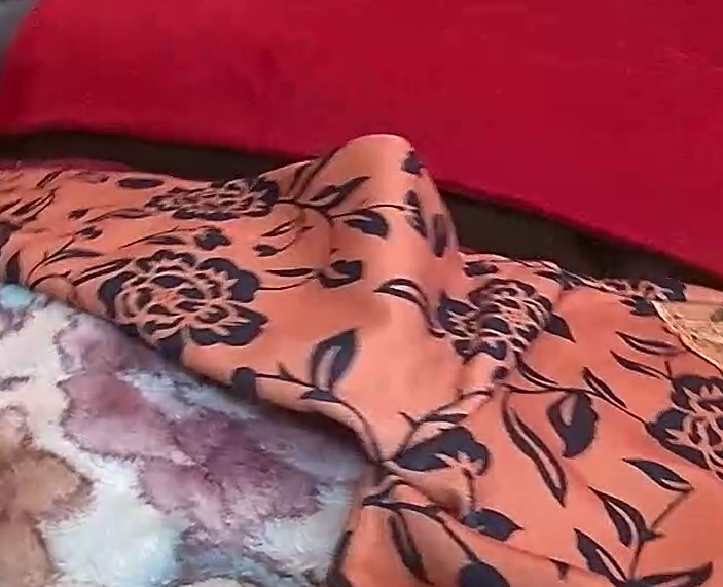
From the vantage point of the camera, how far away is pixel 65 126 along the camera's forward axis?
17.56 inches

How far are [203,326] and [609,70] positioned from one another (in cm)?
30.4

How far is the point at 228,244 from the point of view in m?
0.279

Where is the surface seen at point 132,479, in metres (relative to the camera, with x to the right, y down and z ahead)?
(-0.069, 0.051, 0.172)

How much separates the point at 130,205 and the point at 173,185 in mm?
42

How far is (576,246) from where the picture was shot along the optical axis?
0.362m

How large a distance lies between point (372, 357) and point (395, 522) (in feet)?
0.186

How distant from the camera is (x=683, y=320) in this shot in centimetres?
29.9

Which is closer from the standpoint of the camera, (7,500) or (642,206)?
(7,500)

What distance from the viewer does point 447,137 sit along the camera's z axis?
15.02 inches

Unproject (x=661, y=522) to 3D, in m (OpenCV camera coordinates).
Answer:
(0.098, 0.072, 0.179)

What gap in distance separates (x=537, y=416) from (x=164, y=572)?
139mm

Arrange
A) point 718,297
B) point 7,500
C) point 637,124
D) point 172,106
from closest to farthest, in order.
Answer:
point 7,500
point 718,297
point 637,124
point 172,106

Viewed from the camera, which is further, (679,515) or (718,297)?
(718,297)

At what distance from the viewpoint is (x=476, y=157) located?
376 mm

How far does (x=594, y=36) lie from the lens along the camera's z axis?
1.231 ft

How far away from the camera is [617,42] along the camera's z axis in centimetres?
37.2

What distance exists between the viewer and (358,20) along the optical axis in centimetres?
40.6

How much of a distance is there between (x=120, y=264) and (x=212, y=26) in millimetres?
257

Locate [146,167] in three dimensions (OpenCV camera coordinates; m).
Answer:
(-0.150, -0.094, 0.419)

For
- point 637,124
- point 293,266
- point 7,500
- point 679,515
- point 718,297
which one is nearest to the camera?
point 7,500

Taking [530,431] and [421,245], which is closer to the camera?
[530,431]

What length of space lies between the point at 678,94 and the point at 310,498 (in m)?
0.341
